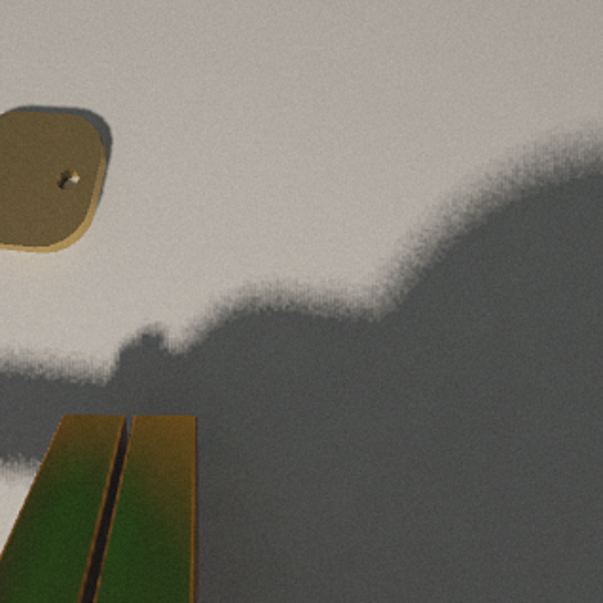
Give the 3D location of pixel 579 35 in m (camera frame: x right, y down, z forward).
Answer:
(0.048, -0.046, 0.133)

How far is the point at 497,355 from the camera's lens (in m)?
0.117

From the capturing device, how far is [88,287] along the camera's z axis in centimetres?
12.6

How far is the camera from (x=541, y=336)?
117 mm

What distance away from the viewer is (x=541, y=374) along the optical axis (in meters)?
0.116

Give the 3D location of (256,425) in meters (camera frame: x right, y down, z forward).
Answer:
(-0.007, 0.020, 0.116)

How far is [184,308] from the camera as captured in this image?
12.3 cm

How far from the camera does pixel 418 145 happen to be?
129 millimetres

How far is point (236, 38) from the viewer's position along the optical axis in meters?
0.139

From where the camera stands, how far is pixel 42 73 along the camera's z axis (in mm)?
140
